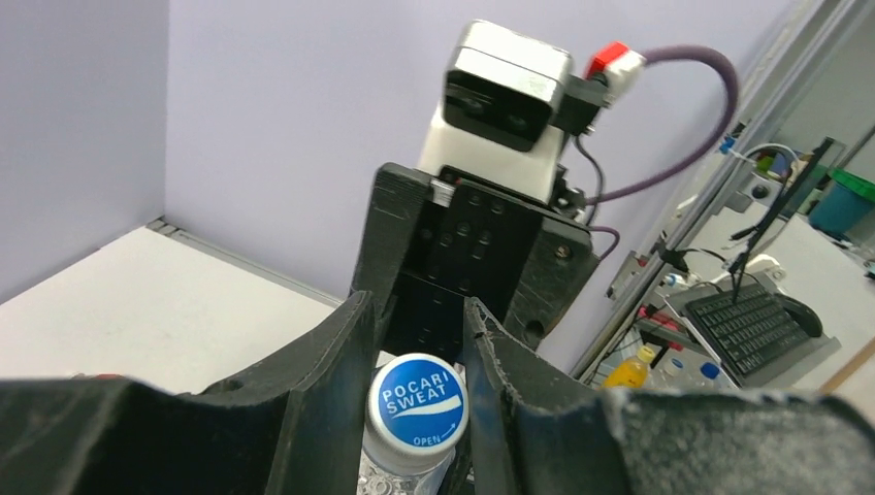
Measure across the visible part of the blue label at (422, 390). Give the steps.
Actual size ≈ 2.3 cm
Edges: (422, 360), (422, 446)
Size in the image = 446 − 360 = 86 px
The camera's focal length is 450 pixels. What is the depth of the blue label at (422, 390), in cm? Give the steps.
Distance = focal length × actual size ÷ size in the image = 450 × 2.3 ÷ 86 = 12.0 cm
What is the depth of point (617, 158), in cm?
84.0
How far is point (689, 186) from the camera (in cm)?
80.9
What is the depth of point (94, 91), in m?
0.743
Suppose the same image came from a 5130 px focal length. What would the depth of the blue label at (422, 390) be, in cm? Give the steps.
Distance = focal length × actual size ÷ size in the image = 5130 × 2.3 ÷ 86 = 137.2 cm
